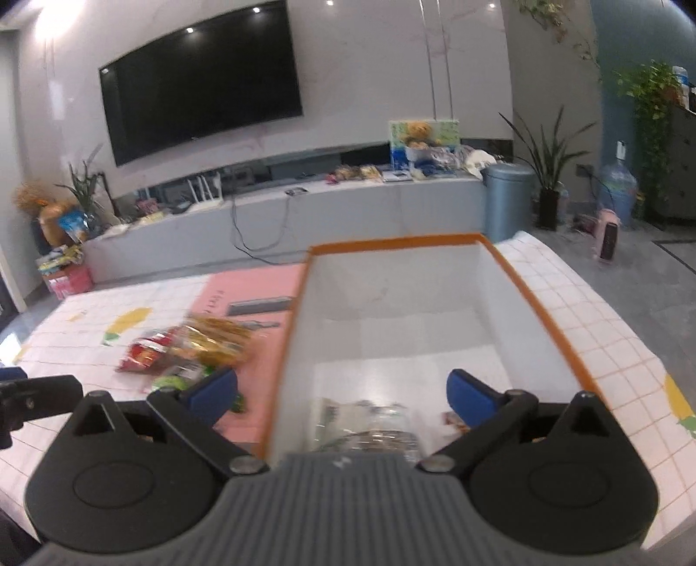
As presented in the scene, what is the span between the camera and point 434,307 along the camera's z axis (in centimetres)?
42.5

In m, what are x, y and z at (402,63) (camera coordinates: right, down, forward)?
(0.302, -1.228, 1.401)

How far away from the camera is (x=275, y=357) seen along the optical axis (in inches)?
15.75

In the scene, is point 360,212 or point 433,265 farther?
point 360,212

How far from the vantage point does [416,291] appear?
413 mm

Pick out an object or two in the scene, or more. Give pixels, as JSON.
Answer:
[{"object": "orange-rimmed box", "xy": [540, 301]}, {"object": "clear packet", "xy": [370, 429]}]

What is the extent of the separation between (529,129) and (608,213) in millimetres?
728

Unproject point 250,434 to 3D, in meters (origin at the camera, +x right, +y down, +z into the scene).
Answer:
(-0.096, 0.143, 0.296)

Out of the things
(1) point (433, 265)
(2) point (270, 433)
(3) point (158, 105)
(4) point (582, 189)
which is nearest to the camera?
(2) point (270, 433)

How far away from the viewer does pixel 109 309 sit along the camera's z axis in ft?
1.901

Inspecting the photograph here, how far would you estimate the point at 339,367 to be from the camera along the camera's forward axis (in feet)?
1.200

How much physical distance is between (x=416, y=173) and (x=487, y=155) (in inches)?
16.23

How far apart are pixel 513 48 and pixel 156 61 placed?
6.687 feet

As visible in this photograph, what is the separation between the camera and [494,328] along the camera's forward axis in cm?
34.8

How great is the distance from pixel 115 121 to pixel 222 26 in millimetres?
864

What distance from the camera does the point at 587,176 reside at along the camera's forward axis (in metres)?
1.670

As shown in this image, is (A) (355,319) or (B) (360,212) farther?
(B) (360,212)

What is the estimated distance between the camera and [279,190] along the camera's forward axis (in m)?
1.678
